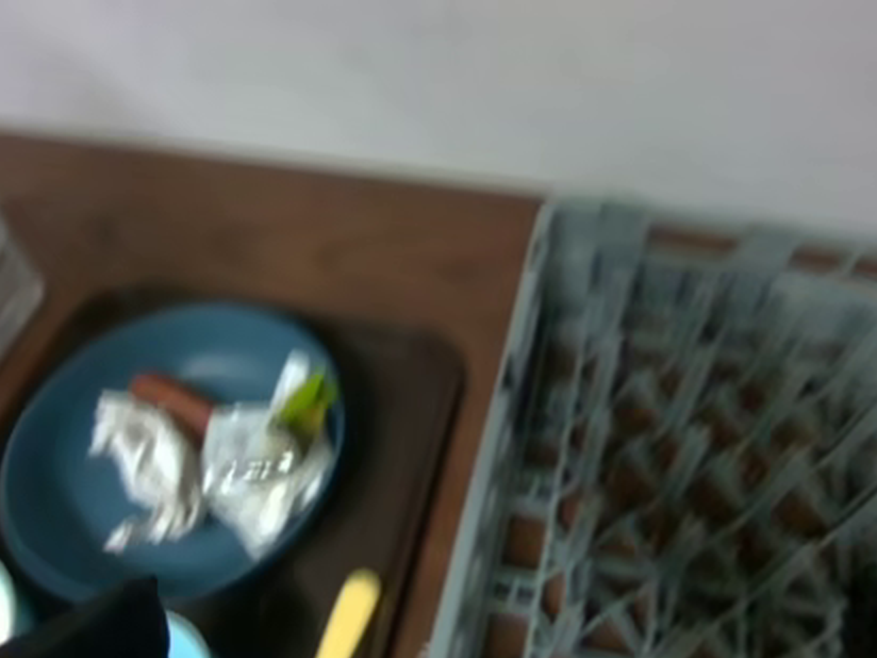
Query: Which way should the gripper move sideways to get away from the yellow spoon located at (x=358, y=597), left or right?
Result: Right
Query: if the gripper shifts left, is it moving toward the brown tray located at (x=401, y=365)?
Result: Yep
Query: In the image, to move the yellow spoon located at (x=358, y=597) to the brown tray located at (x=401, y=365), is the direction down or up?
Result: Up
